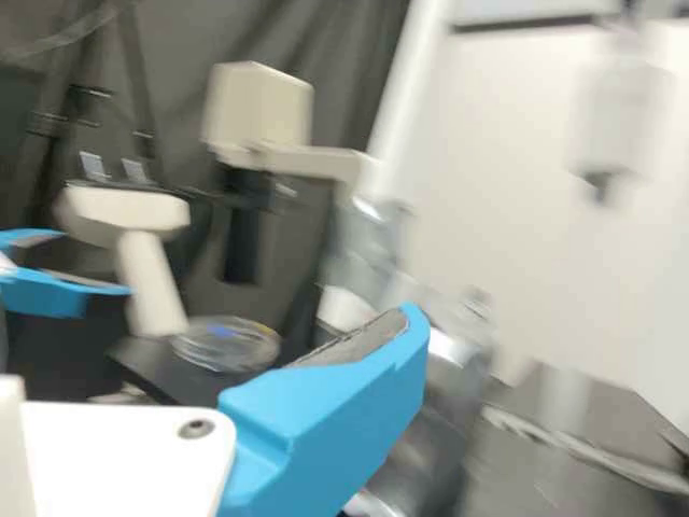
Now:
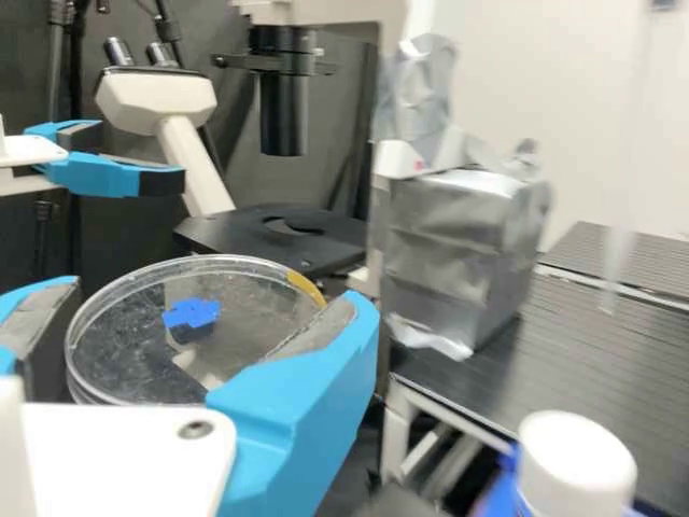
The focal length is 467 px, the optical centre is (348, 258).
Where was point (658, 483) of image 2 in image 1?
out of view
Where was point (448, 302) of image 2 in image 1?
[392, 464]
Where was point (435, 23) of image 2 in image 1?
[390, 187]
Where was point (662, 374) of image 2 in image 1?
out of view
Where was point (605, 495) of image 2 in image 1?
out of view
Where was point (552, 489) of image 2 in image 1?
out of view
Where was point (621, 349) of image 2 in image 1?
out of view
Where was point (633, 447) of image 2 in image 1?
out of view
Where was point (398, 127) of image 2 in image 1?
[348, 277]
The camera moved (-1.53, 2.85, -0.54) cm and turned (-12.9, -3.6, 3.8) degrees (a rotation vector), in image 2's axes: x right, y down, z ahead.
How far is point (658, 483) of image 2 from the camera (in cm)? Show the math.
Match in image 1: out of view, so can't triangulate
Depth ~ 22.8 cm
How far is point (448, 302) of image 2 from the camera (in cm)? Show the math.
Match in image 1: (392, 464)
Lens distortion: small
With the camera's turn undone = (392, 464) rotated by (12.9, 3.6, -3.8) degrees = (427, 345)
Parallax in y = 345 - 302 = 43 px
Pixels from centre = 345 - 258 = 87 px
Depth = (focal length * move down - pixels from centre * move ahead) / parallax = (467 * 2.85 - 87 * (-0.54)) / 43 = (1330.95 - (-46.98)) / 43 = 1377.93 / 43 = 32.0 cm
